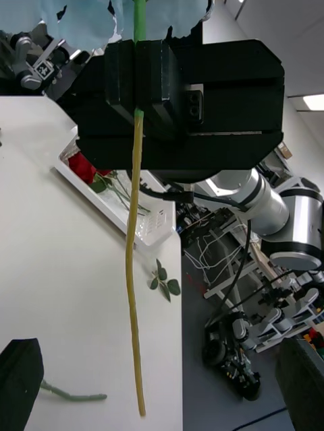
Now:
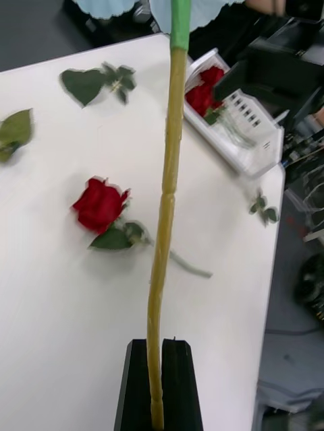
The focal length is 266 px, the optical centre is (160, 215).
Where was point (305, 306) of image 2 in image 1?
[214, 369]
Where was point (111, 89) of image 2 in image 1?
out of view
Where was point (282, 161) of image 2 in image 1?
[177, 228]
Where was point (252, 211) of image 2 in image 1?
[153, 285]
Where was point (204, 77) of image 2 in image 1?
hidden
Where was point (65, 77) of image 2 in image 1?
out of view
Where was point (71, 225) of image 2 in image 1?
out of view
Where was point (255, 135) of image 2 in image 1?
[149, 203]
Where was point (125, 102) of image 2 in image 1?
out of view
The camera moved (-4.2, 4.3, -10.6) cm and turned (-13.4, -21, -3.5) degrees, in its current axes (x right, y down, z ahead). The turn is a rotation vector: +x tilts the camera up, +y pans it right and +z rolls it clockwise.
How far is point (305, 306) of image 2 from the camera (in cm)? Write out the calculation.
Match in image 1: (214, 369)
Lens distortion: small
With the camera's turn undone = (214, 369) rotated by (13.4, 21, 3.5) degrees = (308, 315)
Parallax in y = 315 - 306 = 9 px, too small to triangulate
Estimated depth ≈ 220.9 cm
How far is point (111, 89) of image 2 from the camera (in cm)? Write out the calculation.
Match in image 1: out of view, so can't triangulate
Estimated depth ≈ 62.4 cm
